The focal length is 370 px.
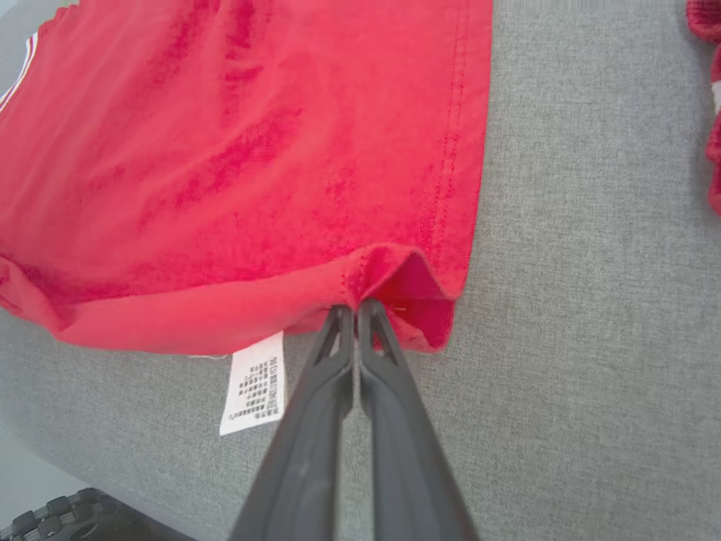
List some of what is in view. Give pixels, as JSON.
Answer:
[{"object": "white label", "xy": [254, 384]}]

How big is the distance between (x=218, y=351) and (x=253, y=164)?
0.303 feet

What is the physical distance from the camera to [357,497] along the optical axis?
0.460 feet

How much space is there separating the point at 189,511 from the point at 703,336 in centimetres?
22.6

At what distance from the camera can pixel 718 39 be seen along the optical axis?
0.443 ft

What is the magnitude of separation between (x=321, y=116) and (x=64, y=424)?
0.713 feet

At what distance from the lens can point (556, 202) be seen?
0.468 ft

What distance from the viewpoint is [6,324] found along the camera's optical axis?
0.726ft

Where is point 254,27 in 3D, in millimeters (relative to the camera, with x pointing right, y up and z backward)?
(-63, 143, -213)

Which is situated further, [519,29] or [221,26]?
[221,26]

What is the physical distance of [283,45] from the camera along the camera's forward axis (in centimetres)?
20.3

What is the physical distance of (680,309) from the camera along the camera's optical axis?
123mm

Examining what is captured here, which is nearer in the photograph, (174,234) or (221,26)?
(174,234)

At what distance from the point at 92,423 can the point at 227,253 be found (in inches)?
4.75

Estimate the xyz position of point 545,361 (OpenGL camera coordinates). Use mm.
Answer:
(67, -33, -131)

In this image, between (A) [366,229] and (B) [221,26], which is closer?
(A) [366,229]

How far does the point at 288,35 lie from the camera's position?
0.205 m

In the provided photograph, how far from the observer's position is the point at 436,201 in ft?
0.506
